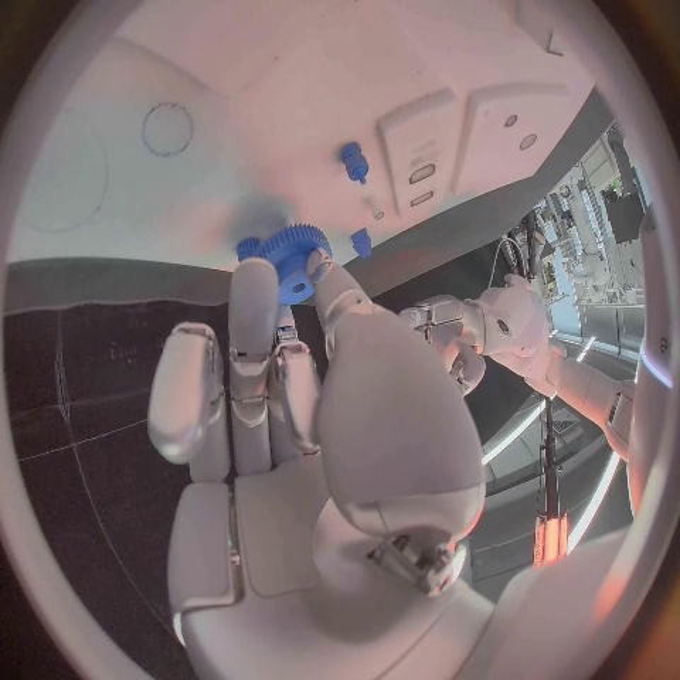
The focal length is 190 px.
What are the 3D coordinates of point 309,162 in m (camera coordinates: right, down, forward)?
(-0.015, -0.089, 0.100)

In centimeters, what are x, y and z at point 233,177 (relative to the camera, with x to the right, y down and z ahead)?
(-5.8, -7.5, 8.7)

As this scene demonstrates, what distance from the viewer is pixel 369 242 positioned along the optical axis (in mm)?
203

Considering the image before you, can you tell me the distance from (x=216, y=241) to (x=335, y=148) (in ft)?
0.344

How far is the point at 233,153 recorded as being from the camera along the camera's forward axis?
0.241ft

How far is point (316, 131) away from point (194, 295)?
7.54 inches

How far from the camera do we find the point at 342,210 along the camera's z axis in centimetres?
16.0

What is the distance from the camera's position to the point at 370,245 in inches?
8.10

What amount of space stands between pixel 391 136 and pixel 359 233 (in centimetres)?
11.5

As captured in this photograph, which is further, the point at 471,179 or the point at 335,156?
the point at 471,179

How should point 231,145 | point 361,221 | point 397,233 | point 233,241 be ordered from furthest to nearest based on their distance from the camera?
point 397,233, point 361,221, point 233,241, point 231,145

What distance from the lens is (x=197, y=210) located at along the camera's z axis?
93mm

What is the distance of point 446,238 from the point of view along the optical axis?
325 millimetres

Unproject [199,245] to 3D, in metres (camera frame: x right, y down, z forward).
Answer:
(-0.106, -0.059, 0.122)

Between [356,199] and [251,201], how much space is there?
0.089m

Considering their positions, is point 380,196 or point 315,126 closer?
point 315,126

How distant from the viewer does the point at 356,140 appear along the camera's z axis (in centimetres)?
9.4

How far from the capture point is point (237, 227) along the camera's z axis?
12.7 cm

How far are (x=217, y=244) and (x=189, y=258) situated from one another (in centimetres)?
2.8

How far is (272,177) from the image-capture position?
0.100 m

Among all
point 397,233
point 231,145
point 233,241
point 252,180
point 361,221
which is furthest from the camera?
point 397,233

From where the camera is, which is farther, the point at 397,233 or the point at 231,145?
the point at 397,233

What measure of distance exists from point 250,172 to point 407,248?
11.70 inches
